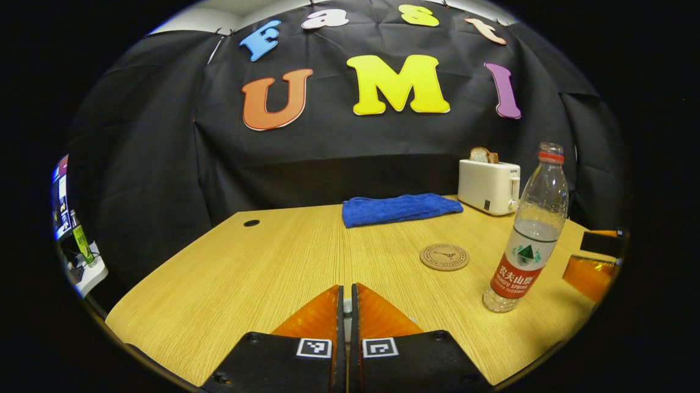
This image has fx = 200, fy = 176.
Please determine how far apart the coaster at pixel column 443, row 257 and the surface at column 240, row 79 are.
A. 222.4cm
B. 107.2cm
B
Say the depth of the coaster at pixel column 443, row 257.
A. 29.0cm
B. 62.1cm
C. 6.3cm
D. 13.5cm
A
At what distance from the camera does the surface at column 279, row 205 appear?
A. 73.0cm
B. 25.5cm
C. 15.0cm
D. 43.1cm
A
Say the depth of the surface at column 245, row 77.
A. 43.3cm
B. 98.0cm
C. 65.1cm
C
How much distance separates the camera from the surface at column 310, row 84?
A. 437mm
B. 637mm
B
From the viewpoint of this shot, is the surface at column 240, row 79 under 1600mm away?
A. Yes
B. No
A
